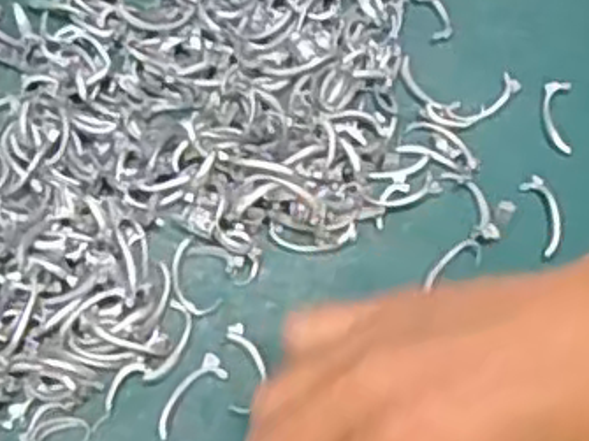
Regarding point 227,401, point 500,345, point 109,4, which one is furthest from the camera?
point 109,4

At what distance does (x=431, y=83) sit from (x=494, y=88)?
0.02 meters

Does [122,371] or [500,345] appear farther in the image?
[122,371]

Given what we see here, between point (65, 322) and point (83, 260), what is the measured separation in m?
0.02

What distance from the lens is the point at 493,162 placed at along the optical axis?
14.55 inches

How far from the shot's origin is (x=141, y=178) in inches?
14.52

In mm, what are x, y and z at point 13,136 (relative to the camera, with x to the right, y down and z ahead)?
(-103, -31, 379)

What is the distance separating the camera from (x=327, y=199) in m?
0.36

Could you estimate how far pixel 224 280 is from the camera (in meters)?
0.36

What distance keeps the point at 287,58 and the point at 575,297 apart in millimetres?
164

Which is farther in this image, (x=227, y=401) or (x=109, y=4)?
(x=109, y=4)

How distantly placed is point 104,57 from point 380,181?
0.12 metres

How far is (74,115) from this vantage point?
0.38m

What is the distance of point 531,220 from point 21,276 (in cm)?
17.3

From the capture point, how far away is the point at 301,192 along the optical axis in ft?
1.17

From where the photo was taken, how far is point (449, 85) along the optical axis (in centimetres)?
38.6

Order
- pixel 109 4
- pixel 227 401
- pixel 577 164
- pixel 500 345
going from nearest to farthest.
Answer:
1. pixel 500 345
2. pixel 227 401
3. pixel 577 164
4. pixel 109 4

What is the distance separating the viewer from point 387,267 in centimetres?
35.5

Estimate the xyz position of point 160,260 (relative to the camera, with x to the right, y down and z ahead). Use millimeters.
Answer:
(-46, 14, 357)

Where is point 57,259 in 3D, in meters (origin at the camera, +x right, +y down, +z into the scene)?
(-0.080, 0.013, 0.352)

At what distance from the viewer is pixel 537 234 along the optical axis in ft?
1.16

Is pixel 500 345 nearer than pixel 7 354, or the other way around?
pixel 500 345

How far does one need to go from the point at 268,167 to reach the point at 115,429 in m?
0.10
